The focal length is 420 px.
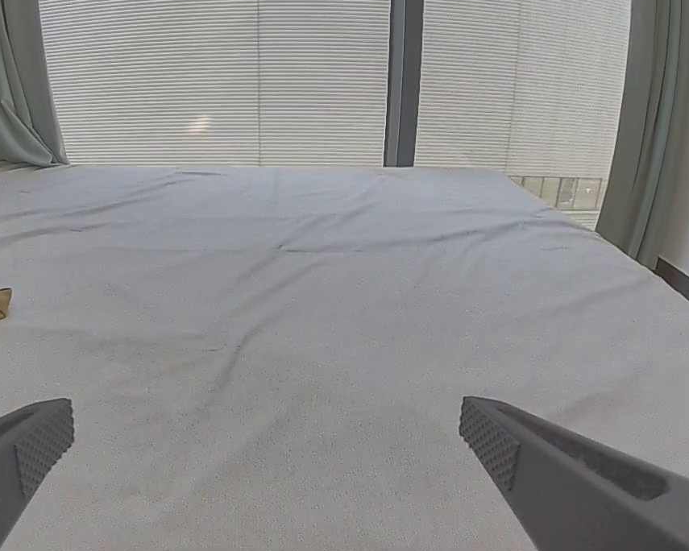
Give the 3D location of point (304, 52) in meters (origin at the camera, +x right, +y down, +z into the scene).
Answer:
(-0.126, -0.794, 1.360)

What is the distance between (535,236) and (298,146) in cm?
93.0

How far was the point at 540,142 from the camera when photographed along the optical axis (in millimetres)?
1536

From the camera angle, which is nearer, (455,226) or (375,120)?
(455,226)

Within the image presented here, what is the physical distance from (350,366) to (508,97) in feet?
4.345

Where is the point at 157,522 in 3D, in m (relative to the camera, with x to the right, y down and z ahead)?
(-0.151, 0.223, 0.323)

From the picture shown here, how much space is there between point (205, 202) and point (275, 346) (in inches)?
23.78

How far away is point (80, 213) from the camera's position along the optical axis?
2.887 ft

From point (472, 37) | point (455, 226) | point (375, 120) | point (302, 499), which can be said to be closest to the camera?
point (302, 499)

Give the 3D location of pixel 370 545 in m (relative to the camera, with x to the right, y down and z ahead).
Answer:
(0.029, 0.227, 0.333)

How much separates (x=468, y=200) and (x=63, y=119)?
4.801 feet

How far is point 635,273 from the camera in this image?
0.807m

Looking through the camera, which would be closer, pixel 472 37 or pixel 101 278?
pixel 101 278

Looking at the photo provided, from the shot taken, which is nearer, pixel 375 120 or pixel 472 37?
pixel 472 37

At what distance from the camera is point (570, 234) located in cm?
97.5

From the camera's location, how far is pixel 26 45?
3.331 ft

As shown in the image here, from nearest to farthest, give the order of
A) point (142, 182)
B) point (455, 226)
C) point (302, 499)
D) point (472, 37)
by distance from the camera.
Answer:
point (302, 499)
point (455, 226)
point (142, 182)
point (472, 37)

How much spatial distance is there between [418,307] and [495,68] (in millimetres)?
1144

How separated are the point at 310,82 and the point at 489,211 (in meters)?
0.803

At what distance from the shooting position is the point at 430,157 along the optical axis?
1.503 metres

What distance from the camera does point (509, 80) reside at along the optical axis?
1.408m

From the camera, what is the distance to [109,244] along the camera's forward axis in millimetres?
759

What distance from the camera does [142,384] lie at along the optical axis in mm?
460
